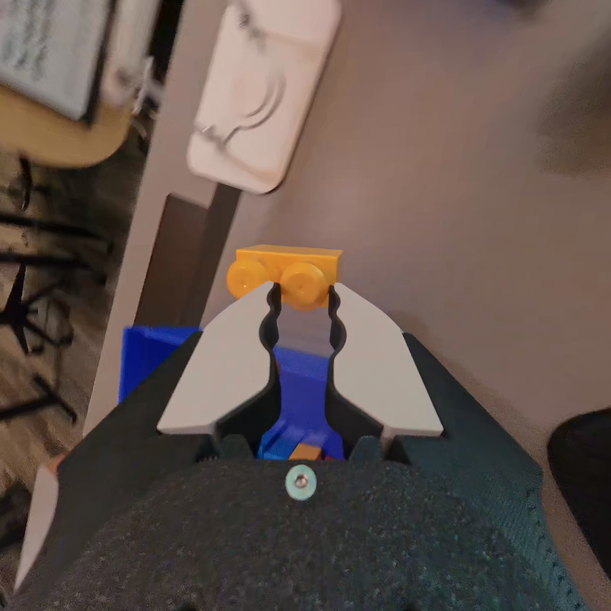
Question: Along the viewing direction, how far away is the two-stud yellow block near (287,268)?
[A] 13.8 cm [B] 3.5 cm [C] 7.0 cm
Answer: A

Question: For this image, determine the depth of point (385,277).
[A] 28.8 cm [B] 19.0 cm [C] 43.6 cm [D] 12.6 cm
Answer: A

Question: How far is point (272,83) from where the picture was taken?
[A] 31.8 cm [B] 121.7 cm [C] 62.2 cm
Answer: A

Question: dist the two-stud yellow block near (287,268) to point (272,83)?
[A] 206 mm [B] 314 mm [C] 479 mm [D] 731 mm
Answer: B

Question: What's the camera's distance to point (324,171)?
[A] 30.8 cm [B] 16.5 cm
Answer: A

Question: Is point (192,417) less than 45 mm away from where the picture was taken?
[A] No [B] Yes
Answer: A

